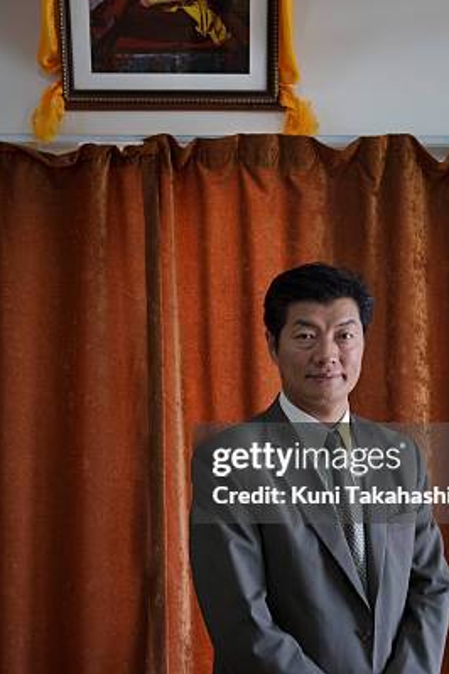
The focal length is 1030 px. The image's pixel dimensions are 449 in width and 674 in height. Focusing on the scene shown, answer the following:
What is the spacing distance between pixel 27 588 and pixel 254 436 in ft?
3.12

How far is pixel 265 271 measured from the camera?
269cm

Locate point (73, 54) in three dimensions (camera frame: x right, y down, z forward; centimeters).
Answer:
(-40, -74, 271)

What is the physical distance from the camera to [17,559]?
2.65 m

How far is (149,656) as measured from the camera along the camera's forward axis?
2.61 metres

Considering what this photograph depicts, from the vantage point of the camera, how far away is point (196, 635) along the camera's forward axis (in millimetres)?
2655

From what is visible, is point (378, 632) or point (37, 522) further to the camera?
point (37, 522)

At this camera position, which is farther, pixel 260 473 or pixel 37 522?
pixel 37 522

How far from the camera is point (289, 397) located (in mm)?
2045

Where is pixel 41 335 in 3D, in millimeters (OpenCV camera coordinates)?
(-473, -5, 2704)

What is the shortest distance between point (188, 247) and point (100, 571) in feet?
2.81

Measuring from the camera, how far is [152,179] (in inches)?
104

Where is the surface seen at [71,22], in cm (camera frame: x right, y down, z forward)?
(-40, -82, 269)

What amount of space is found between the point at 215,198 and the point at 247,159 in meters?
0.13

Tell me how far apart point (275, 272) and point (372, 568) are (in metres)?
0.98

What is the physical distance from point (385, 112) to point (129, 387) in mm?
1007

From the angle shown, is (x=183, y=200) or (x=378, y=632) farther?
(x=183, y=200)

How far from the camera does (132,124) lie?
276 cm

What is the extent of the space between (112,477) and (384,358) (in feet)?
2.49

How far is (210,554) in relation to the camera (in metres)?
1.90

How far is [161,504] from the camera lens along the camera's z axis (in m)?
2.60
